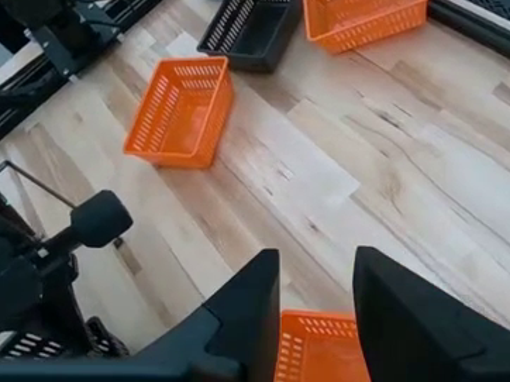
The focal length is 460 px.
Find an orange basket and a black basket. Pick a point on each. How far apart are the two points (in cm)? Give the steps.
Orange basket: pixel (188, 102), depth ~ 68.1 cm
Black basket: pixel (259, 16), depth ~ 70.8 cm
Gap across the image ~ 17.3 cm
Depth gap = 70.8 - 68.1 = 2.7 cm
Total distance = sqrt(gap across the image**2 + depth gap**2) = sqrt(17.3**2 + 2.7**2) = 17.5 cm
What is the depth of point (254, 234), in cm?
54.6
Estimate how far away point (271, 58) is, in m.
0.628
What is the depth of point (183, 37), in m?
0.752
